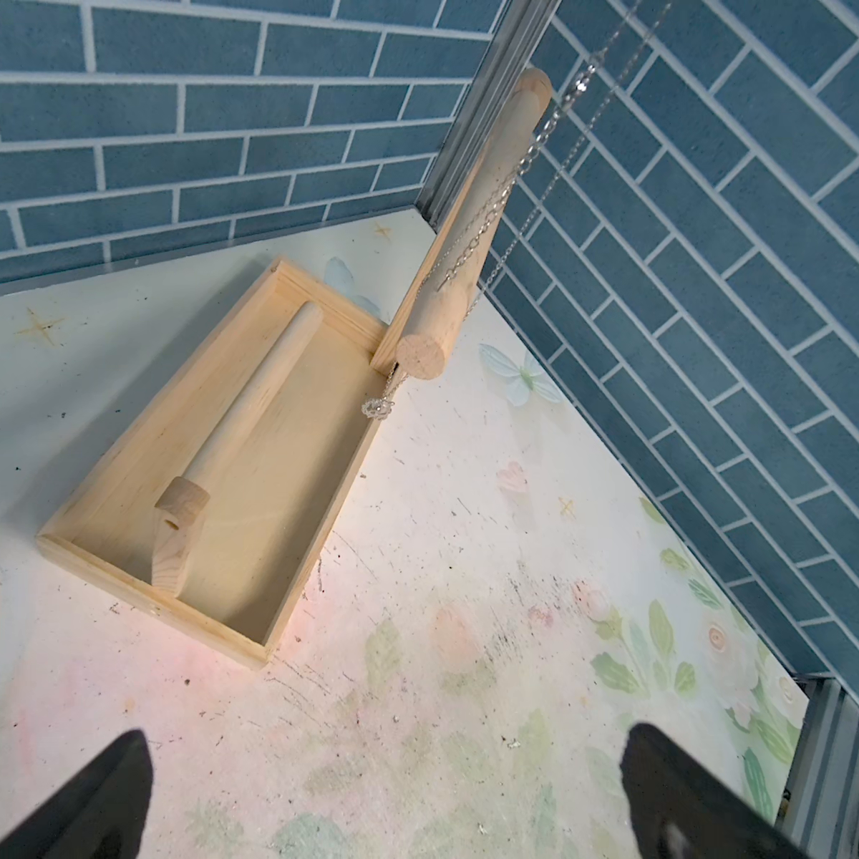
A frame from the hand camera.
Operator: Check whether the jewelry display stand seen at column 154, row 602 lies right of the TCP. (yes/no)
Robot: No.
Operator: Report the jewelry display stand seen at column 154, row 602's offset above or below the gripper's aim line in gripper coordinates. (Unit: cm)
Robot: Down 11 cm.
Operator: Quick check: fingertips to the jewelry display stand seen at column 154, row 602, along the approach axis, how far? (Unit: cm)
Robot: Approximately 16 cm.
